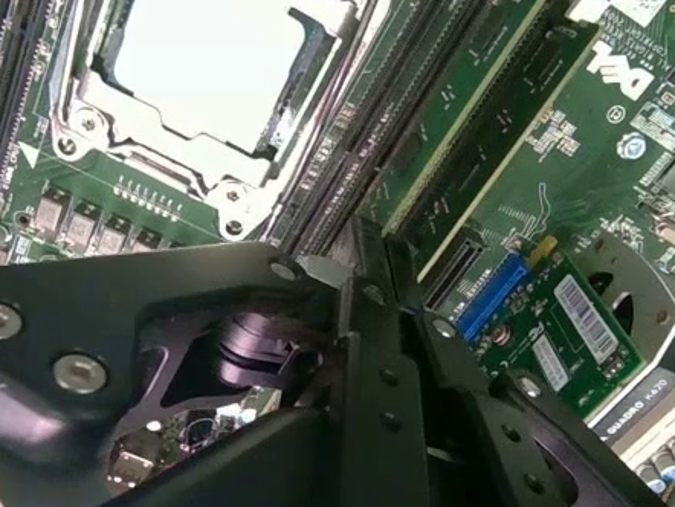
What's the distance from my viewpoint to the spot at pixel 629,231?

0.196 metres

I need to know if the spot at pixel 512,472 is closer than 0.2 metres to the camera.

Yes

I need to know if the spot at pixel 446,468 is closer than 0.069 metres to the camera.

No

Work out how far the spot at pixel 121,281 is from the camera's viewpoint.

0.092 metres

Distance of the spot at pixel 408,161 from the lens?

0.182 metres

What's the range from the camera to the spot at pixel 226,63?

0.166 metres

How far from the spot at pixel 446,468 is the spot at pixel 408,161?

0.108 metres

